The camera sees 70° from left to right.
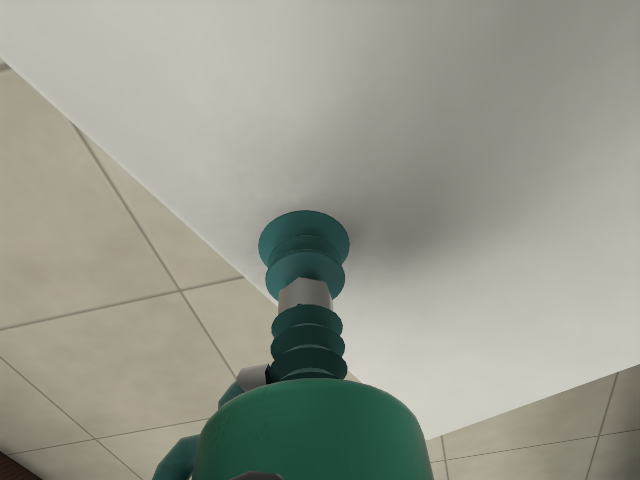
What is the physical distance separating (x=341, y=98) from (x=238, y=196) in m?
0.035

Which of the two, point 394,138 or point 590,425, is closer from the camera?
point 394,138

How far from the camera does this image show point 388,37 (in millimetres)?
91

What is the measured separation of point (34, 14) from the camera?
0.085 metres

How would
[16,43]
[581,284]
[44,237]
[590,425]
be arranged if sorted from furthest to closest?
[590,425] > [44,237] > [581,284] > [16,43]

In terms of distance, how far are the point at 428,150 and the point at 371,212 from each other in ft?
0.070

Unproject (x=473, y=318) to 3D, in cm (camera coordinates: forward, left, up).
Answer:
(14.8, -5.0, -2.5)

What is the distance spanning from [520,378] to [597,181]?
87 mm

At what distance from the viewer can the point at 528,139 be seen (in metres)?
0.108

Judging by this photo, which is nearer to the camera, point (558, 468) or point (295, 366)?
point (295, 366)

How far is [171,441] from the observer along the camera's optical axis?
45.57 inches

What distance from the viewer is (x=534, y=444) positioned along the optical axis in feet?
4.138

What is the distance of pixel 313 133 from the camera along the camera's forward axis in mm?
104

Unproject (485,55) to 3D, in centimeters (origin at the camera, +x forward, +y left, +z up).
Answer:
(9.5, -3.4, 3.8)

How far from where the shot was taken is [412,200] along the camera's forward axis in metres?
0.117

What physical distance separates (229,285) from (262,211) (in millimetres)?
724

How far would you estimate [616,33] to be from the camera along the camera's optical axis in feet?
0.307

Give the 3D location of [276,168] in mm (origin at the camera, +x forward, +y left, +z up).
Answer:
(109, 10, 17)

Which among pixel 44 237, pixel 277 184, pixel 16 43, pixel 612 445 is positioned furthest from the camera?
pixel 612 445

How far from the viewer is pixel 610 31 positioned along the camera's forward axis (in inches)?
3.67

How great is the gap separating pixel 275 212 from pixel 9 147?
0.674 m

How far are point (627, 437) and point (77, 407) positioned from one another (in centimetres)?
143.1

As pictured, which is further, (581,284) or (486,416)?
(486,416)
